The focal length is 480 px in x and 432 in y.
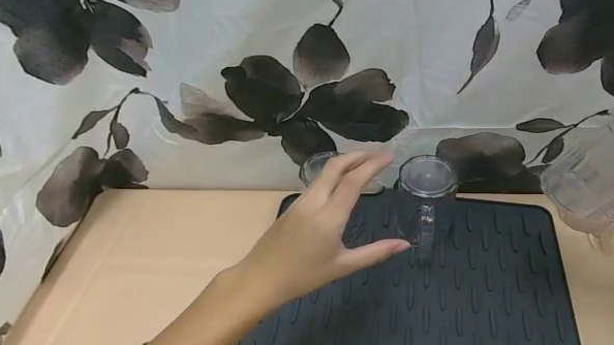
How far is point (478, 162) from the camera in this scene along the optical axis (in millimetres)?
672

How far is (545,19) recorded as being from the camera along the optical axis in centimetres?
46.4

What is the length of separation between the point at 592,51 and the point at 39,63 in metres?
0.606

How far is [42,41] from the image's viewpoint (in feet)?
1.819

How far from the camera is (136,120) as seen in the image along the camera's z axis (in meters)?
0.708

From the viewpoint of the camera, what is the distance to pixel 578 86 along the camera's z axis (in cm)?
53.6

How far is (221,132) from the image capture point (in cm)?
67.4

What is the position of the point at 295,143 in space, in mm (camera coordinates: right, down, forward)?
(-14, -47, 695)

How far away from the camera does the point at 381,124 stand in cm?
64.5

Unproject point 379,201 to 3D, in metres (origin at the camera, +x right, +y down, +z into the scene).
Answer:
(0.109, 0.048, 0.716)

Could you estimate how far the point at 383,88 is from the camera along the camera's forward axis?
58.1cm

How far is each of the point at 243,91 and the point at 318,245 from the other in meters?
0.288

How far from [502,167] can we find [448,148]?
93mm

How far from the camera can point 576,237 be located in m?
0.641

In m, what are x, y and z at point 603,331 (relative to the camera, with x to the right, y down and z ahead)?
(0.353, 0.213, 0.543)

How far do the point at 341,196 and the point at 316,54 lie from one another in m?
0.236
